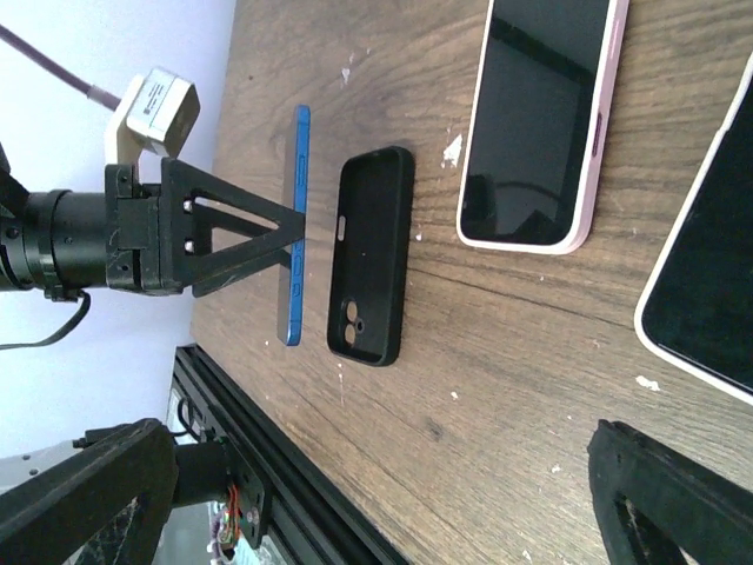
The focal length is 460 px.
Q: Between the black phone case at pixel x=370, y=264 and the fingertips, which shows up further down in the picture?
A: the fingertips
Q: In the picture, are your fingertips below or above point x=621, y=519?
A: above
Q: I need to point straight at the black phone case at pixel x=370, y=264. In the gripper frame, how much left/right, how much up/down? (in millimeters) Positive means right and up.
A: -8, -59
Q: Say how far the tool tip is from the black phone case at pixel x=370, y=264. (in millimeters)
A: 245
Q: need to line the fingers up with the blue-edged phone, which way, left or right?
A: left
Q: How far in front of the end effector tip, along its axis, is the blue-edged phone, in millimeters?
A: 198
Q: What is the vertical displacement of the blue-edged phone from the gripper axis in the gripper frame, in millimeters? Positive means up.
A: 31
